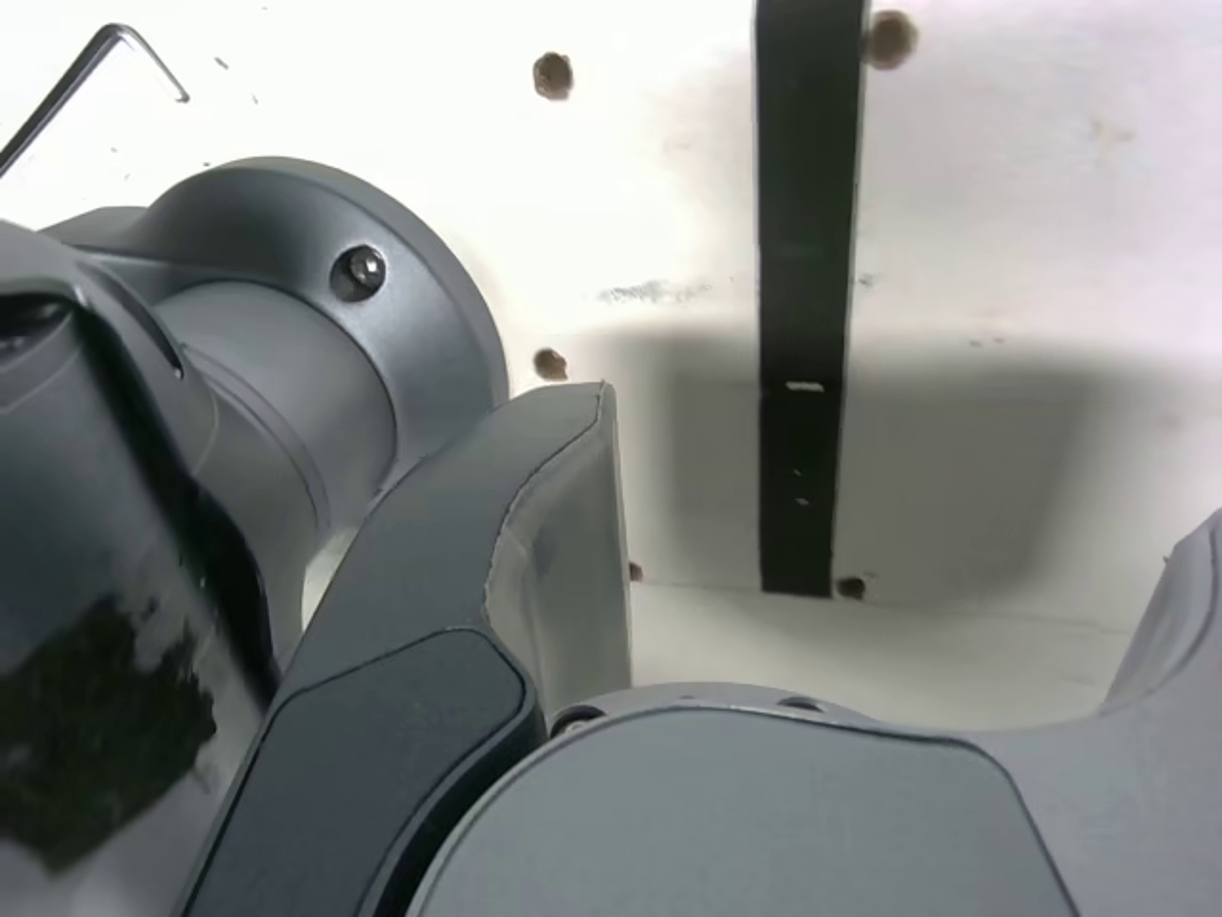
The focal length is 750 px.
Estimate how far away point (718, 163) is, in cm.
15.3
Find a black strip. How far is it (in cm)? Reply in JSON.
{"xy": [808, 39], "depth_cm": 13.6}
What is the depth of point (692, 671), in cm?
24.5
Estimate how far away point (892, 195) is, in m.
0.148
